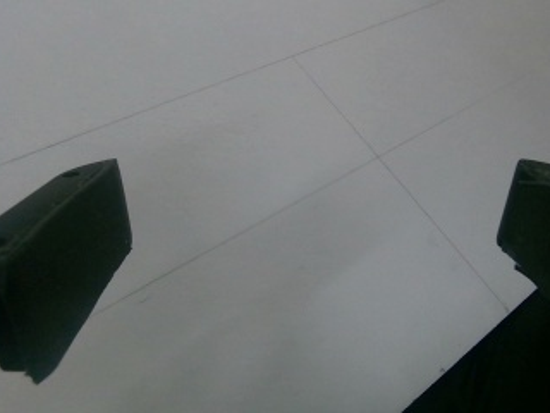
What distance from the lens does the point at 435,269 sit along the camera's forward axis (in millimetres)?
191

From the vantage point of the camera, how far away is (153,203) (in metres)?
0.19

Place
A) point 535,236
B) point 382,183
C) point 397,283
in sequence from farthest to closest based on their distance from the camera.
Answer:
1. point 382,183
2. point 397,283
3. point 535,236

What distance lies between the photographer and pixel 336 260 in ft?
0.61

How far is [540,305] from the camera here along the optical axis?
0.611 feet

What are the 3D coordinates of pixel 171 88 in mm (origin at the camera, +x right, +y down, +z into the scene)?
(-62, -70, 225)

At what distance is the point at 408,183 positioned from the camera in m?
0.21

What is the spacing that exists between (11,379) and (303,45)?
241mm

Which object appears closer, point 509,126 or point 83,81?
point 83,81

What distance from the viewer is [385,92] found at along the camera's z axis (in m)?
0.24

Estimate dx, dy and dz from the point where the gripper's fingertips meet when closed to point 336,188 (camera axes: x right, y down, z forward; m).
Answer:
(0.025, -0.005, 0.099)

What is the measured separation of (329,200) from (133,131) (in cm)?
11.4

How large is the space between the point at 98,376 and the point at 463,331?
0.542ft

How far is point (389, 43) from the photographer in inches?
10.52

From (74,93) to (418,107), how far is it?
210mm

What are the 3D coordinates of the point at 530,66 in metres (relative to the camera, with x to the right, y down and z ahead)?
(0.195, -0.107, 0.274)

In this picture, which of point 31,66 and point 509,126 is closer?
point 31,66

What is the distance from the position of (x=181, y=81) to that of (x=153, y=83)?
0.052 ft

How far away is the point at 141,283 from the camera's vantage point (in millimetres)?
171

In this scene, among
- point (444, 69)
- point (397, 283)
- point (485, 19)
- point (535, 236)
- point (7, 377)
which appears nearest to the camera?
point (535, 236)

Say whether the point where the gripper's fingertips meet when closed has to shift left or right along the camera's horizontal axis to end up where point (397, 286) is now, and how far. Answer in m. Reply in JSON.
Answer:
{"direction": "right", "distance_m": 0.053}

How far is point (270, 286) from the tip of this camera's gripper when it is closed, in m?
0.08

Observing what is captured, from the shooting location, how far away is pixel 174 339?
162 mm

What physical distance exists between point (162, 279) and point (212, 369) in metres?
0.05

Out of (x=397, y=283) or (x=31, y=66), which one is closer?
(x=397, y=283)

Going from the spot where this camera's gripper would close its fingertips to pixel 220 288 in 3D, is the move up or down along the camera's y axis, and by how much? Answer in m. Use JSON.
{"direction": "down", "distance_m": 0.042}

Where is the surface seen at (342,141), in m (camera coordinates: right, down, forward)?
(0.041, -0.039, 0.222)
